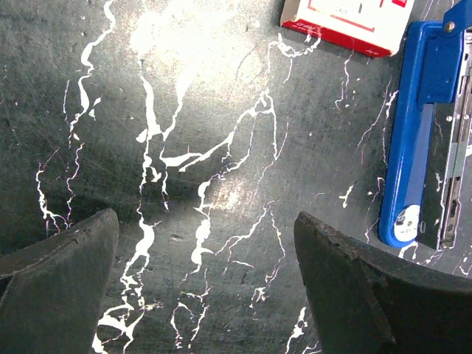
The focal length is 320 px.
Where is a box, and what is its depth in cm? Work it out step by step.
Pixel: (361, 25)
Edge pixels: (290, 28), (405, 28)
Size in pixels = 405 - 290 = 115 px
Actual size ≈ 6.4 cm
Distance = focal length * actual size / size in pixels = 320 * 6.4 / 115 = 17.8 cm
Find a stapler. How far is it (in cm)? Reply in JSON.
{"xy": [442, 64], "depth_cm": 18.1}
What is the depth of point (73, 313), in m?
0.102
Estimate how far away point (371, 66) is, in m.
0.192
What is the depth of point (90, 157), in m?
0.159
